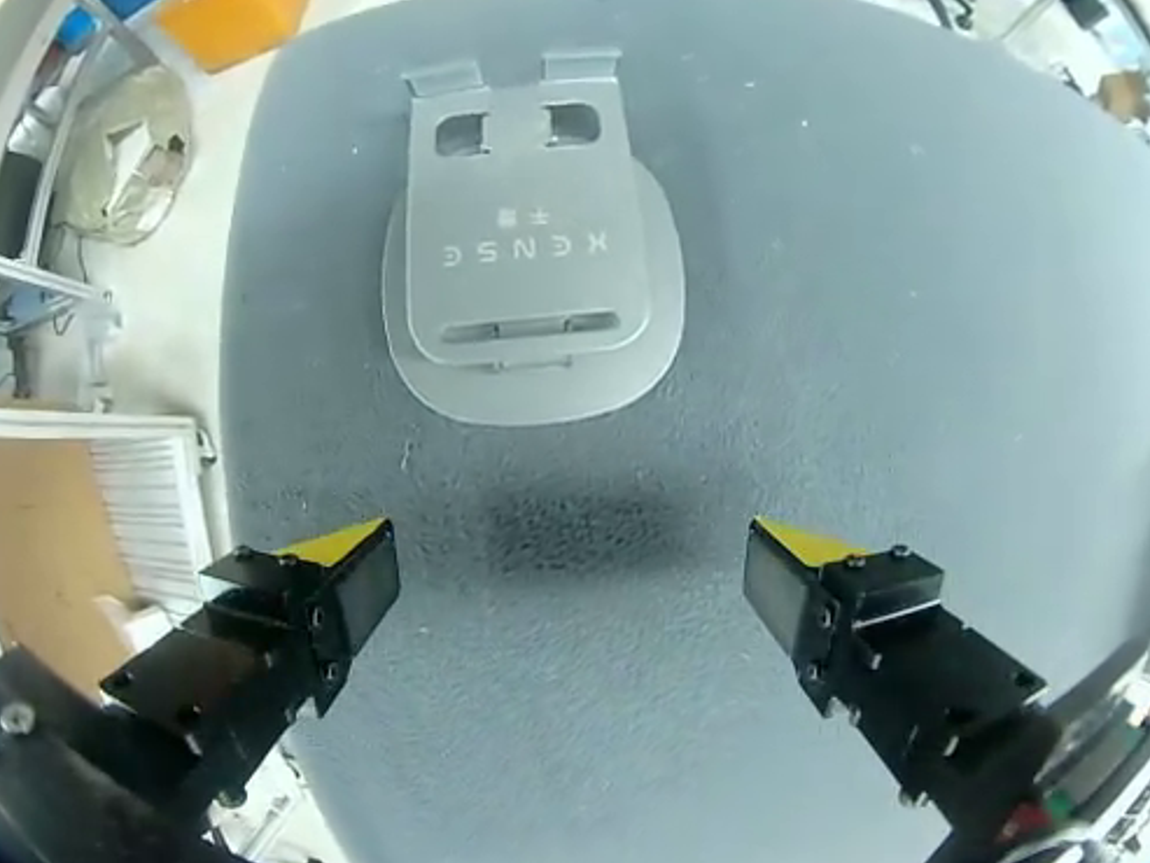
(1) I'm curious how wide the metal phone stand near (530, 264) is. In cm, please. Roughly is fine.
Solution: 9 cm.
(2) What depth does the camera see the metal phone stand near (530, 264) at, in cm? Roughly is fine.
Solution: 12 cm.
